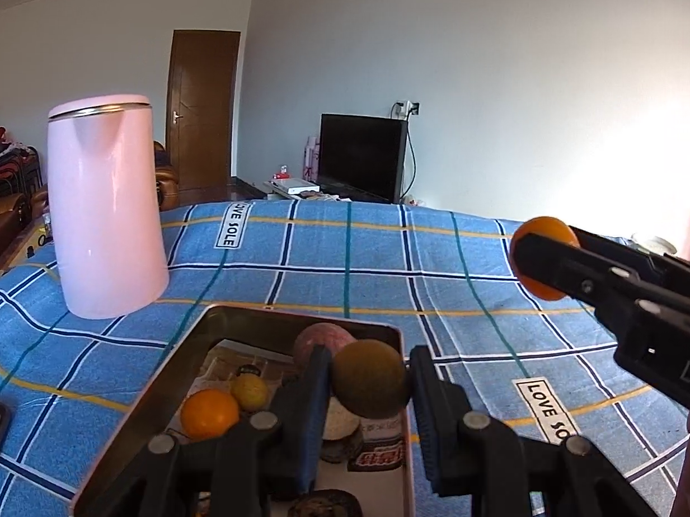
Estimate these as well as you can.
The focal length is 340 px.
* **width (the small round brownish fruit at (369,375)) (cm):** 2.5
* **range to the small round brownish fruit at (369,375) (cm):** 10.5
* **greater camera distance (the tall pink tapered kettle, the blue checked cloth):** blue checked cloth
